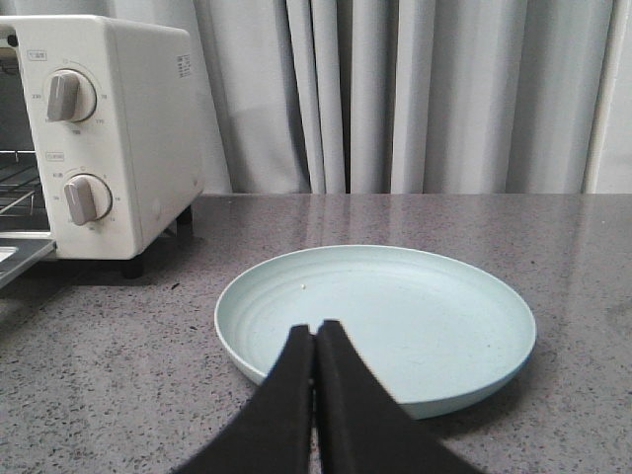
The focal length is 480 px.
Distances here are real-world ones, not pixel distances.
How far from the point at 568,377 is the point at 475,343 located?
5.3 cm

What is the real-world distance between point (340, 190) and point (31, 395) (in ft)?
1.572

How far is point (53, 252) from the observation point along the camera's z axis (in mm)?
381

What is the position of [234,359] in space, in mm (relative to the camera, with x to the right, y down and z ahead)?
(-45, 70, 256)

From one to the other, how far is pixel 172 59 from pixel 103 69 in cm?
12.8

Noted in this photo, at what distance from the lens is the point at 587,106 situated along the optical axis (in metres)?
0.630

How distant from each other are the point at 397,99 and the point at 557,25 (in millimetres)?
216

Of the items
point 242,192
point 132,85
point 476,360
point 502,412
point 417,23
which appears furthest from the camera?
point 242,192

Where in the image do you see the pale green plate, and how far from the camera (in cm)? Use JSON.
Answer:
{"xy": [443, 317], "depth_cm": 33.6}

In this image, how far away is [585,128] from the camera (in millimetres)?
641

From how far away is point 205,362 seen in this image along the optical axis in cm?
29.8

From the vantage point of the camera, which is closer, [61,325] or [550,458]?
[550,458]

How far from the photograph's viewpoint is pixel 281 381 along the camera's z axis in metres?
0.085

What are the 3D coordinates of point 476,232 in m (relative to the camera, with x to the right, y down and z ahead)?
(0.167, 0.006, 0.518)

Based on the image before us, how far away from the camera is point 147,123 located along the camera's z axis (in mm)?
396

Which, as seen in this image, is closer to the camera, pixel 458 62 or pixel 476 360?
pixel 476 360

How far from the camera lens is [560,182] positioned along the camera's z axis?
66.7cm

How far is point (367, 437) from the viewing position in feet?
0.224
